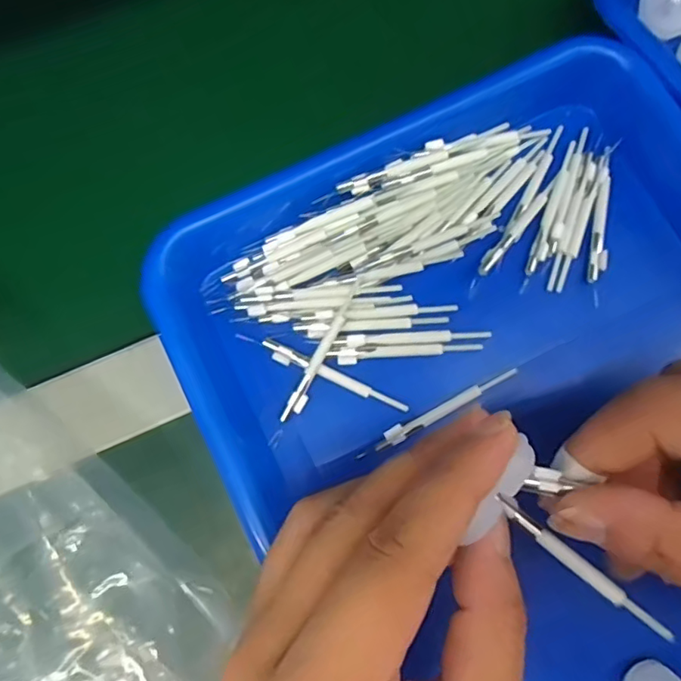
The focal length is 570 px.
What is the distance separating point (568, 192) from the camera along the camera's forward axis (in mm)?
266

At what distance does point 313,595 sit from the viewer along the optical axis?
0.153 m

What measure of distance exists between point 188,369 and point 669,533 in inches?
6.95

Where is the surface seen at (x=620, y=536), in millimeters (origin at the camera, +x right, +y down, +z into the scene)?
(78, 55, 159)

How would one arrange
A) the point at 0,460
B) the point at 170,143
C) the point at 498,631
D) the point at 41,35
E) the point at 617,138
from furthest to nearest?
the point at 170,143 → the point at 41,35 → the point at 617,138 → the point at 0,460 → the point at 498,631

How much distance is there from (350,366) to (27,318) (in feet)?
2.093

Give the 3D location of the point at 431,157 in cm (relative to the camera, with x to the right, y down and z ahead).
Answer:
(4.2, -8.3, 25.7)

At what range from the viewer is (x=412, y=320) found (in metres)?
0.256

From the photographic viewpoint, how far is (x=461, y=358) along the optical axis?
0.254 meters

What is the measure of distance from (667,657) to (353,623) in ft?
0.547

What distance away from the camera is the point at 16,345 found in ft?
2.345

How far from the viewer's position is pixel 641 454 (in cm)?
16.2

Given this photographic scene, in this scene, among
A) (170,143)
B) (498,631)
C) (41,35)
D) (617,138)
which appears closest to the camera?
(498,631)

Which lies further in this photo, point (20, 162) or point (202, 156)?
point (202, 156)

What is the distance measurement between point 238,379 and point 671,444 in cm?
17.0

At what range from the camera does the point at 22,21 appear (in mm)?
696

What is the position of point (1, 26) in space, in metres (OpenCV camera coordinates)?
(-0.402, -0.374, 0.671)

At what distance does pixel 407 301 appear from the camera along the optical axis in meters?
0.258

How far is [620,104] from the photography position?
0.267 metres

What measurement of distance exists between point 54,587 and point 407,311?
0.622ft

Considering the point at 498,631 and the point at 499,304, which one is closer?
the point at 498,631

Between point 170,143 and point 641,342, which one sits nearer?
point 641,342

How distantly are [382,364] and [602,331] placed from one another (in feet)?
0.335
